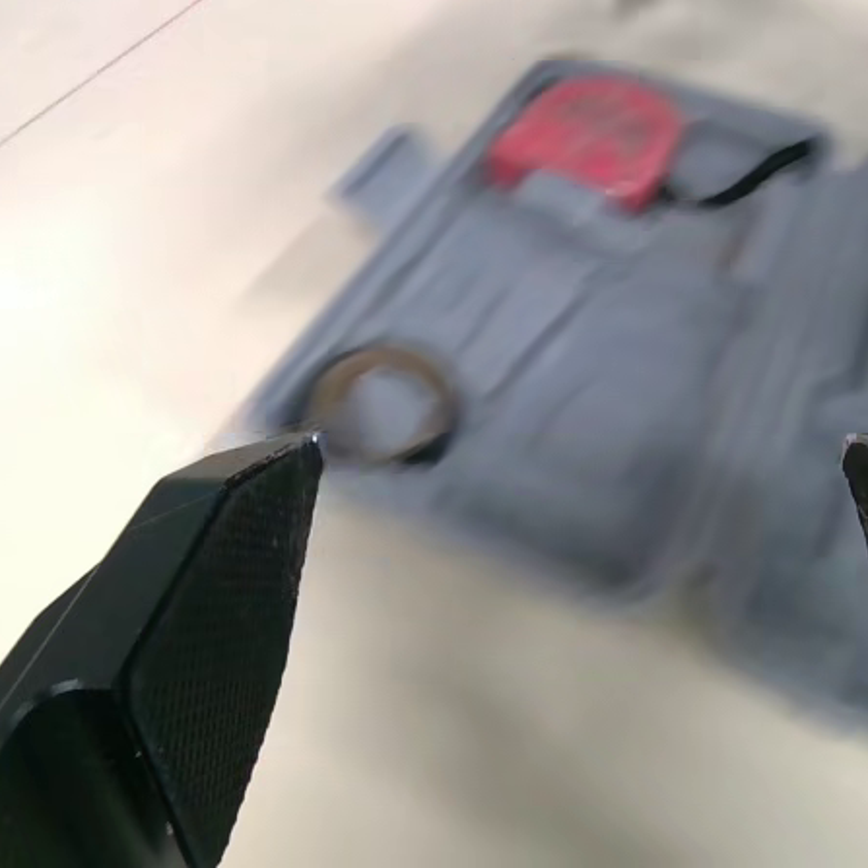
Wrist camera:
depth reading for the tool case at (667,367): 0.22 metres
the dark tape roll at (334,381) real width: 0.04 metres
